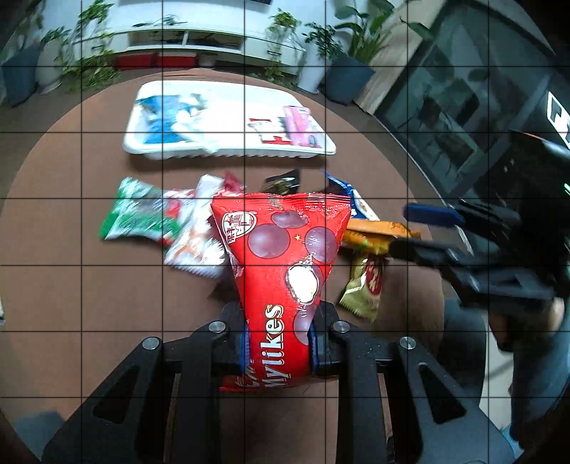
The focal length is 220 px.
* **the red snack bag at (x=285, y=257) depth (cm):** 10.2
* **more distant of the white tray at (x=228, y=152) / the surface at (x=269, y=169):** surface at (x=269, y=169)
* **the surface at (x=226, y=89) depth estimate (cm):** 33.9
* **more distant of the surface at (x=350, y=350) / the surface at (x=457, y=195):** surface at (x=457, y=195)
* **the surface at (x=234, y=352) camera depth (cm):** 6.9
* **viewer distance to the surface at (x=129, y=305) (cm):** 14.1
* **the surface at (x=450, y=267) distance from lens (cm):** 12.3
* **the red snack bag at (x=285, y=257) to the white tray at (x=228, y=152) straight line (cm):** 19.8
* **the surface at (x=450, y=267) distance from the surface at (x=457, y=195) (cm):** 290.4
